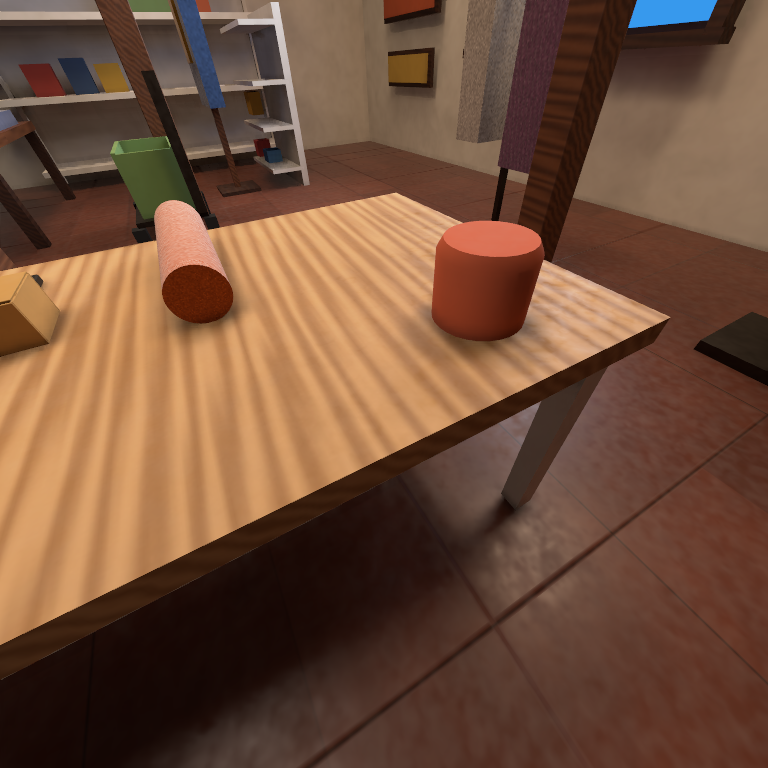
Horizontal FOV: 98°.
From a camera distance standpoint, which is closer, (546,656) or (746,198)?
(546,656)

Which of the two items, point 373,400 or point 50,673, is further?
point 50,673

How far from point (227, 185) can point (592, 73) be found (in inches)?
173.98

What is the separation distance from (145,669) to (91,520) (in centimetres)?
82.9

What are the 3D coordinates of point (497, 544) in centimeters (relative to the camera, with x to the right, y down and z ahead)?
(36.7, 51.8, 106.1)

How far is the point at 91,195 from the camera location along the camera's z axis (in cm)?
442.6

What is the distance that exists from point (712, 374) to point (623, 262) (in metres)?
1.235

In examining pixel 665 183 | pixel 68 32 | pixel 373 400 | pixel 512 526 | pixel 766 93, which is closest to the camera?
pixel 373 400

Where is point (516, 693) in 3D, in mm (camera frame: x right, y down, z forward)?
(327, 764, 811)

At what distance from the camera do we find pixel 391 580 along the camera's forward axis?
999 mm

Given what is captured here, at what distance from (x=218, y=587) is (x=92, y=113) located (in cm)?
688.1

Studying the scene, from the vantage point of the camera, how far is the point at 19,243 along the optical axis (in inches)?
126.42

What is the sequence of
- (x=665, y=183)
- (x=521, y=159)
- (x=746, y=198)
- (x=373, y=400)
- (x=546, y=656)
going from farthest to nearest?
1. (x=665, y=183)
2. (x=746, y=198)
3. (x=521, y=159)
4. (x=546, y=656)
5. (x=373, y=400)

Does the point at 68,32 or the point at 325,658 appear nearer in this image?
the point at 325,658

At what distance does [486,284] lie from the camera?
517 millimetres

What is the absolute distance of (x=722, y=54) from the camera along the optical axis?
232.0 centimetres

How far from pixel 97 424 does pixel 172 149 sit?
2990 mm

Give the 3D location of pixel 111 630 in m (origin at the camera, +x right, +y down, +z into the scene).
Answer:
(-0.776, 0.702, 0.935)

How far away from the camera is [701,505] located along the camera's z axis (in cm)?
112.6

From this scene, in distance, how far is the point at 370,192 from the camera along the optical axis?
4.020m

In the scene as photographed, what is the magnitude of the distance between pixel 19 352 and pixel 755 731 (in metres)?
1.766

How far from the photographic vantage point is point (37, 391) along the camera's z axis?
0.541 m

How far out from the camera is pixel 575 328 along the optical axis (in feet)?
1.998
